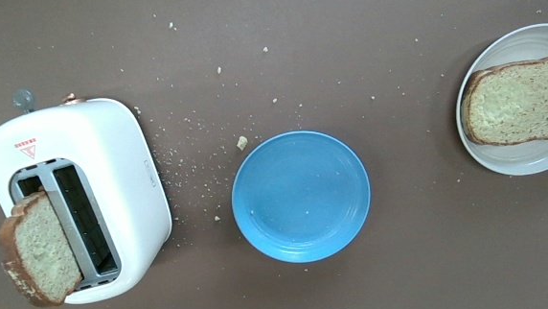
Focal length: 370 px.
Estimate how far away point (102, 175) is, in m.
0.388
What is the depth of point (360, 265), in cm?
58.3
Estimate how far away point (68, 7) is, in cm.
49.2
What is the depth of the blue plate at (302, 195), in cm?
53.1
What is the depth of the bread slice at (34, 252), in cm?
36.3
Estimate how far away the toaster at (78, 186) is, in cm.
39.8
